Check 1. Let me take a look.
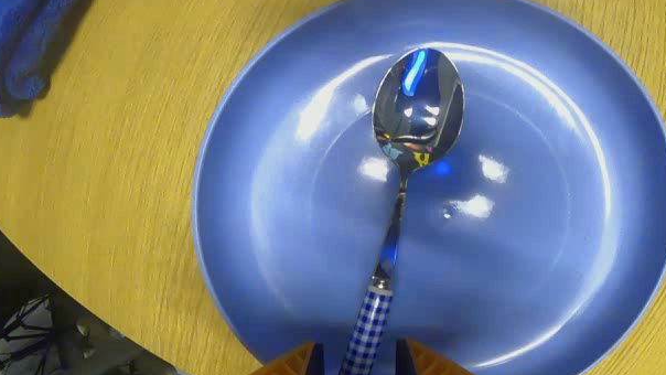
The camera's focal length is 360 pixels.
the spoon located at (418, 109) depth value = 123 mm
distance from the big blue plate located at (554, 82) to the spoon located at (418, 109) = 60 mm
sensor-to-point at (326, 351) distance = 140 mm
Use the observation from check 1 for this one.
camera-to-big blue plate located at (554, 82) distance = 120 mm
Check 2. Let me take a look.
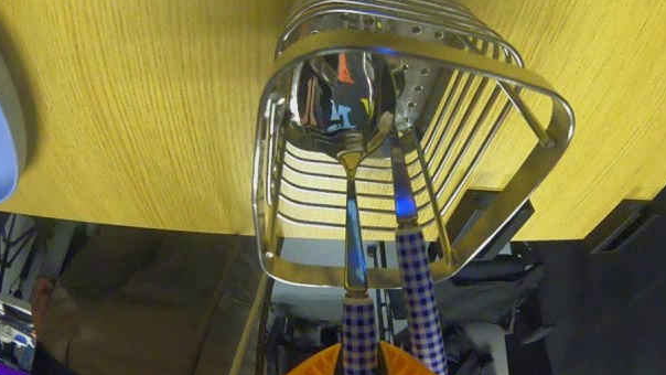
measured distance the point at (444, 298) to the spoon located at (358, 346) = 994 mm
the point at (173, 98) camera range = 180 mm
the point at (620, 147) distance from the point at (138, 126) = 338 mm
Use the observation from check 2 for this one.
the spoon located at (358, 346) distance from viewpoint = 114 mm
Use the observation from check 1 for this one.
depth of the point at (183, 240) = 166 mm
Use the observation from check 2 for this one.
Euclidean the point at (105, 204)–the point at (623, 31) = 383 mm
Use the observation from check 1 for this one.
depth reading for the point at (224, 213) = 133 mm
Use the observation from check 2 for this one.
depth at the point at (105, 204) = 249 mm
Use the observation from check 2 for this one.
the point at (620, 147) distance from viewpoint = 214 mm
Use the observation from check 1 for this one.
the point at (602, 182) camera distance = 121 mm
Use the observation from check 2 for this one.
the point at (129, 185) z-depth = 233 mm
